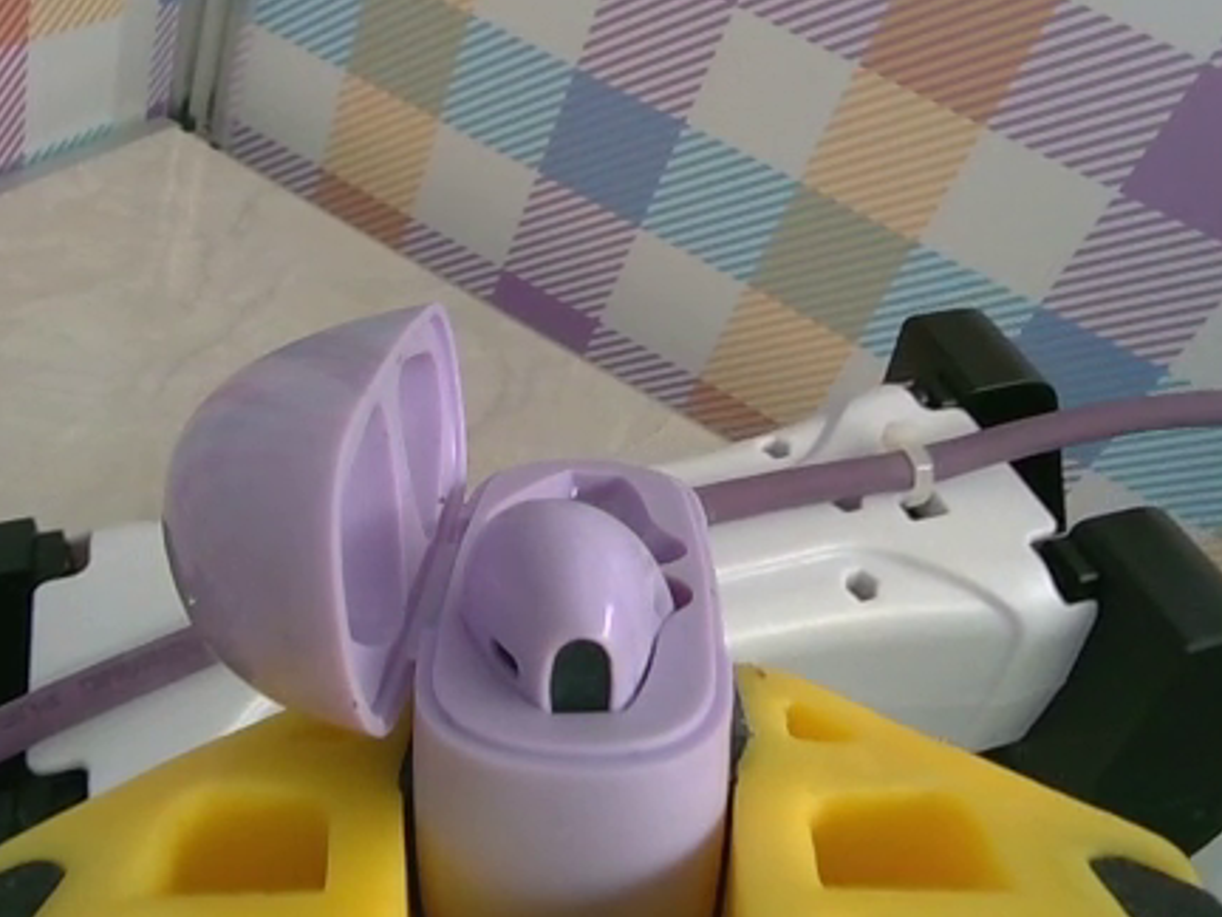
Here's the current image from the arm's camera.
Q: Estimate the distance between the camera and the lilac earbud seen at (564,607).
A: ~6.5 centimeters
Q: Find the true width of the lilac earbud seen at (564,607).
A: ~1.3 centimeters
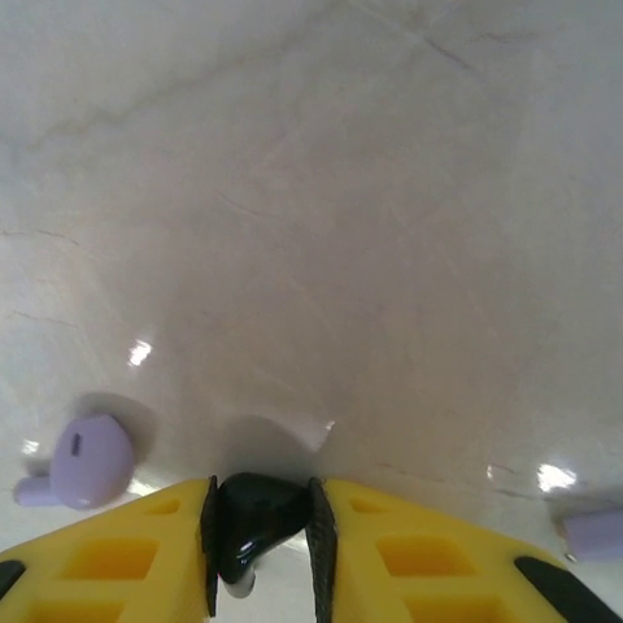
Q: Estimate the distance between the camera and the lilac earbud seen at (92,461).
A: ~9.1 centimeters
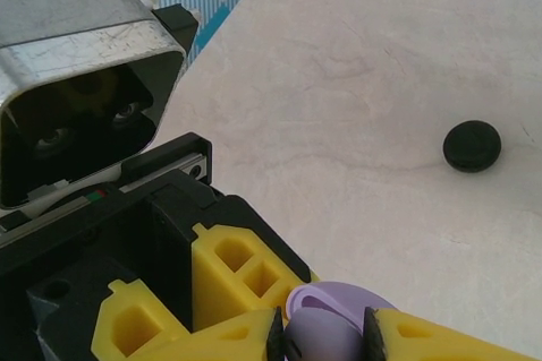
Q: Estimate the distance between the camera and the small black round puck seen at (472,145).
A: ~38.7 centimeters
